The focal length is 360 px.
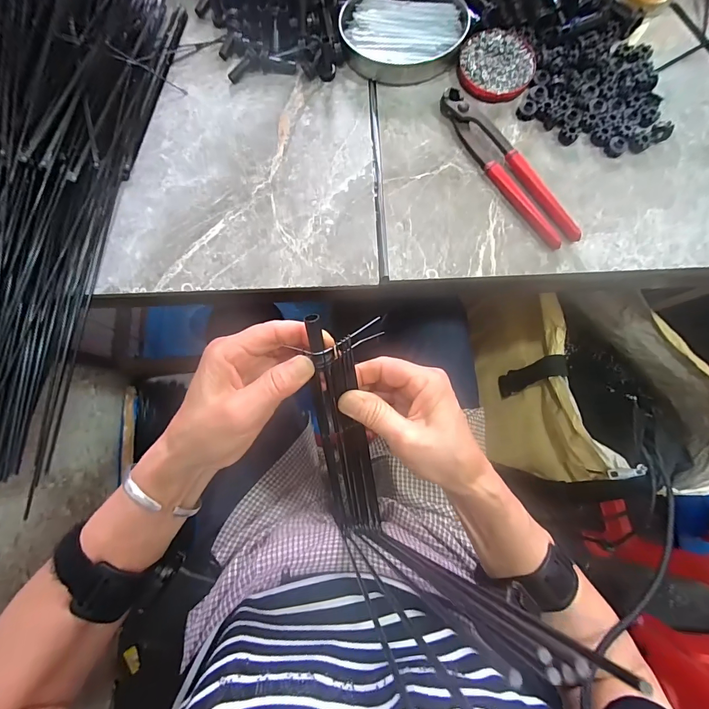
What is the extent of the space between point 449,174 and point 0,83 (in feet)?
1.393

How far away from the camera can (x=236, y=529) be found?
43.4cm

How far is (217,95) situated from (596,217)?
0.421m

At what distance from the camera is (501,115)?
391mm

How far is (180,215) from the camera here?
365 millimetres

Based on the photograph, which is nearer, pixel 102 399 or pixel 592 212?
pixel 592 212

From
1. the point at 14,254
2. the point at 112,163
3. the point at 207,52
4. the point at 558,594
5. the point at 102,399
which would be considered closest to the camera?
the point at 558,594

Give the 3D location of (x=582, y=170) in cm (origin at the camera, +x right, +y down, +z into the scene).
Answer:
(23.7, -19.2, 38.0)

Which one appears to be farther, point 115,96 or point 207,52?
point 207,52

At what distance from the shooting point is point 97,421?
0.879 meters

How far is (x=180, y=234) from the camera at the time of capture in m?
0.361

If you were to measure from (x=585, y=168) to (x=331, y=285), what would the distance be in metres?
0.293

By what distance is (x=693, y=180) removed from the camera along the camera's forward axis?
381 millimetres

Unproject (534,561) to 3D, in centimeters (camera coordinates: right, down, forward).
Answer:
(13.5, 15.6, 27.4)

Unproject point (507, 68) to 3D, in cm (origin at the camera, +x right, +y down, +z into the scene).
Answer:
(16.5, -30.8, 39.1)

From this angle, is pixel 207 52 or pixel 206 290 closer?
pixel 206 290

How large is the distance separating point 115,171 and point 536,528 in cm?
50.8

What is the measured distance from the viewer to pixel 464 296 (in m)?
0.664

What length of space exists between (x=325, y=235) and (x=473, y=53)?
0.258m

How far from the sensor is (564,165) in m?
0.381

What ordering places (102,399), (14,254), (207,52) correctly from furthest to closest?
1. (102,399)
2. (207,52)
3. (14,254)

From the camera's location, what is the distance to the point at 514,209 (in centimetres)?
37.2

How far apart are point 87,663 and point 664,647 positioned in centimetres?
117.8
